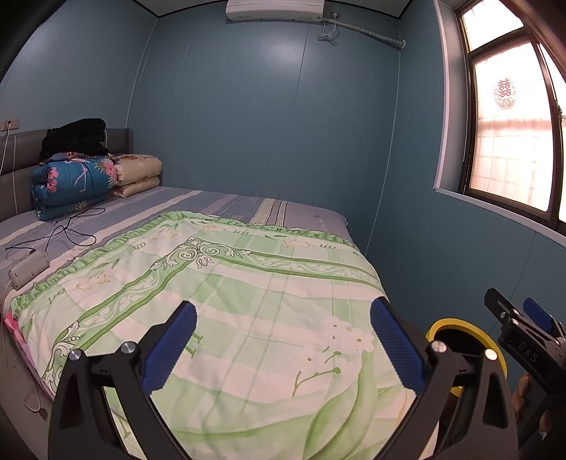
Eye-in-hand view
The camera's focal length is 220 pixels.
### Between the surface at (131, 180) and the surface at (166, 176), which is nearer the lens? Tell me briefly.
The nearer one is the surface at (131, 180).

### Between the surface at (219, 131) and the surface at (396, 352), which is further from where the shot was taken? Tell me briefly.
The surface at (219, 131).

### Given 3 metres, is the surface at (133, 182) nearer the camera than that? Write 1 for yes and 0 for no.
1

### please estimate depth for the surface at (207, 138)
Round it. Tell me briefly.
1.7 metres, roughly.

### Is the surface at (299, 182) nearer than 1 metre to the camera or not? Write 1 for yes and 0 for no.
0

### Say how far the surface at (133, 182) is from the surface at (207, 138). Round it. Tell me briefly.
Best guess: 0.8 metres.

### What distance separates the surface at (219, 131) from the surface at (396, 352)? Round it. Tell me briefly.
approx 2.0 metres

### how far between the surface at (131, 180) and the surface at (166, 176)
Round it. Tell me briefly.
About 0.5 metres apart.

